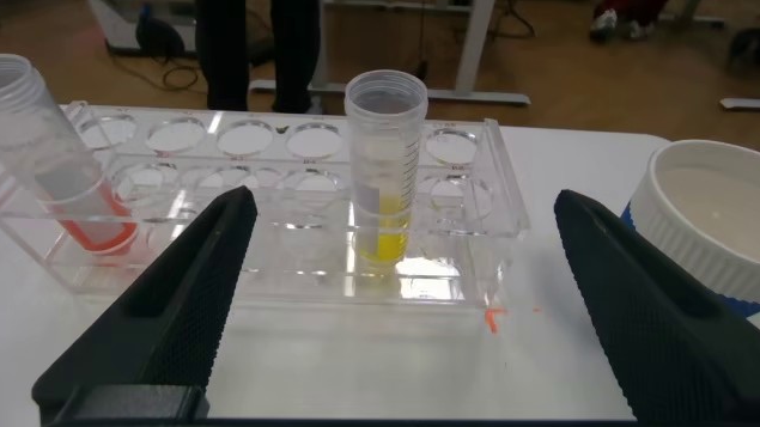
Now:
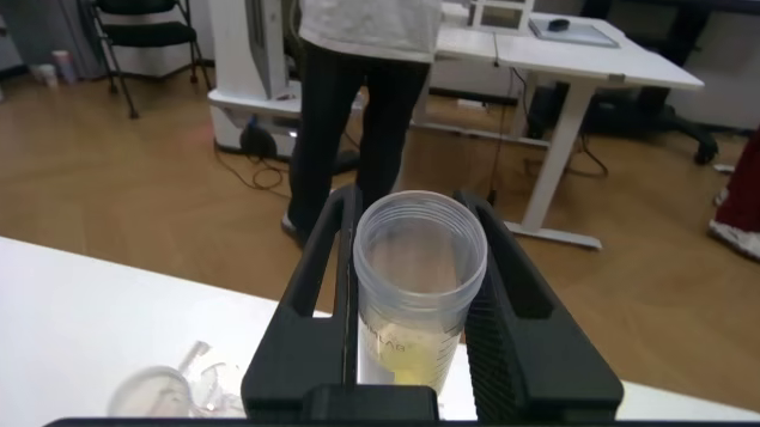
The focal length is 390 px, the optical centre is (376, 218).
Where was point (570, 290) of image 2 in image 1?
hidden
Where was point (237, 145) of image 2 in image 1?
[135, 45]
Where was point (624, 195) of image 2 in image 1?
[549, 52]
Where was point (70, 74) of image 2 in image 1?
out of view
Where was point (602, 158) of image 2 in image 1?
[529, 19]
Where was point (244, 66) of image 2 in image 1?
out of view
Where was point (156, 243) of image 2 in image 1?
hidden
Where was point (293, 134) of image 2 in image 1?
[198, 23]
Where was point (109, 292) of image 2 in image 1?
out of view
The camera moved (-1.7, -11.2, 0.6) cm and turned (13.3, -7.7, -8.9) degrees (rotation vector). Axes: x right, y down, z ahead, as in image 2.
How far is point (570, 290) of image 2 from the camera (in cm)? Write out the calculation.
In image 1: hidden, so can't triangulate
Depth by eye ≈ 141.8 cm
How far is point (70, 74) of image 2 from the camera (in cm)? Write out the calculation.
In image 1: out of view, so can't triangulate
Depth by eye ≈ 269.6 cm
